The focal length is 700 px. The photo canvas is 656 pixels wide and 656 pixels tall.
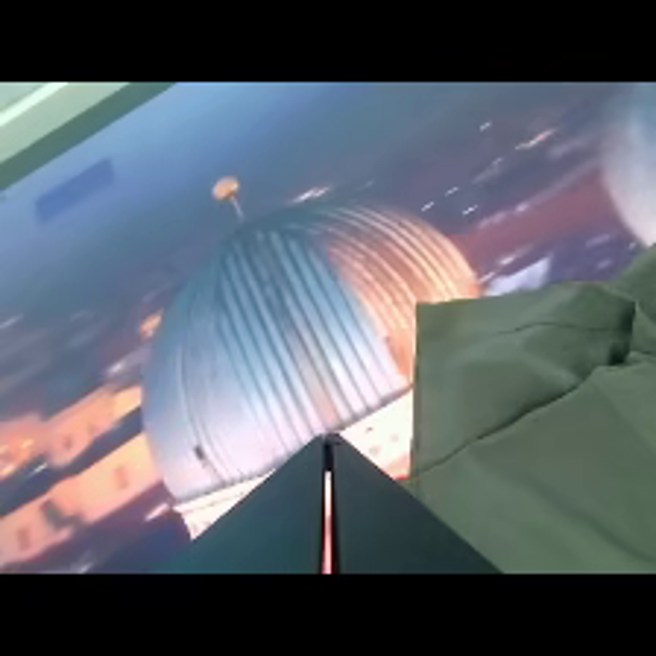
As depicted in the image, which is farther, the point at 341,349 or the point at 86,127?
the point at 86,127

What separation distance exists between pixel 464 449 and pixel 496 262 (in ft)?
0.467

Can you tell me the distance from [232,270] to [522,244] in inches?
9.49

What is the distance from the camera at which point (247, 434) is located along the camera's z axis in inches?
21.41

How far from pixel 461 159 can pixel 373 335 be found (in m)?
0.160

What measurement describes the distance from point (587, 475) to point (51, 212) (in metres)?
0.567

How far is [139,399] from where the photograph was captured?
59.6 centimetres

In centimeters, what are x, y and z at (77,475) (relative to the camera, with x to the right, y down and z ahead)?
(-19.1, 11.5, 59.0)

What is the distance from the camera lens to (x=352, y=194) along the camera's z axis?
58.9 centimetres

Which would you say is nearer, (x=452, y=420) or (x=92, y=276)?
(x=452, y=420)

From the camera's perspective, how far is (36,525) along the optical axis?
1.926 feet

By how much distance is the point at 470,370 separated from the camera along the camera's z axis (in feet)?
1.605

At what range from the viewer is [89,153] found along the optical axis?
2.415 ft

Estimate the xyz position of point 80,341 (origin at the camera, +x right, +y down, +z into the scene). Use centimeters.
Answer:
(-20.6, 0.2, 64.5)

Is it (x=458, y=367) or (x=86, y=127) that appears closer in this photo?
(x=458, y=367)

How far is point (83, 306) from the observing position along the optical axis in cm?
66.0

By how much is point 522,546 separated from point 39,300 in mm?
494

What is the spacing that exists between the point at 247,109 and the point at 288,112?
0.046 meters

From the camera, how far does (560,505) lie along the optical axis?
0.438 meters

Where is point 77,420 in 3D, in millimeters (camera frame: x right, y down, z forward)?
(-199, 70, 612)

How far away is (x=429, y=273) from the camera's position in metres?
0.535
